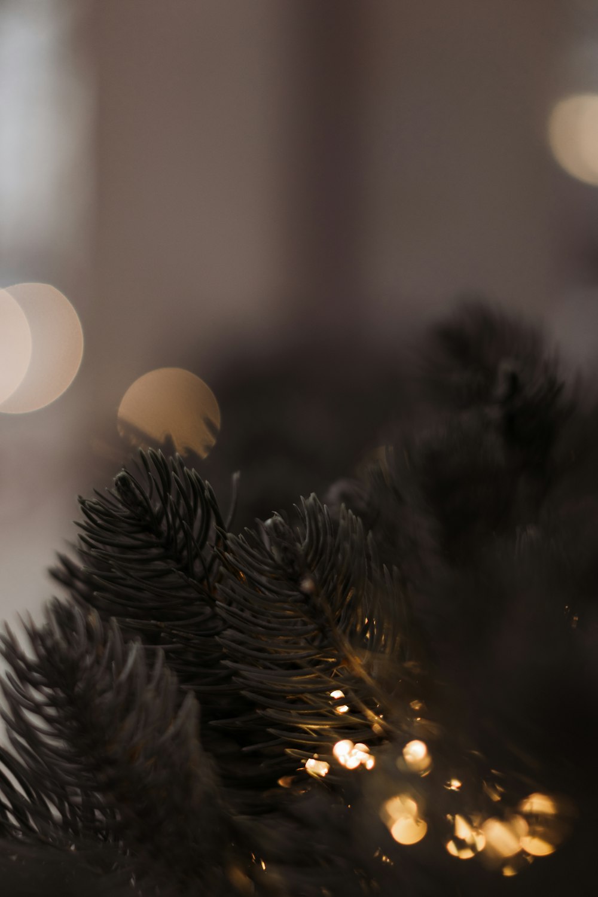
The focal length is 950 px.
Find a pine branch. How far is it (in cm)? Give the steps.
Pixel: (312, 636)
Opposite edges: (301, 504), (325, 754)
Span in pixels = √((325 - 301)² + (754 - 504)²) = 251 px
Actual span ≈ 7.5 cm
Depth = focal length × actual span / span in pixels = 950 × 7.5 / 251 = 28.4 cm
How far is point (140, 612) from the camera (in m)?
0.310
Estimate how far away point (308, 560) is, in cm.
27.1
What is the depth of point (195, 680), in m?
0.300
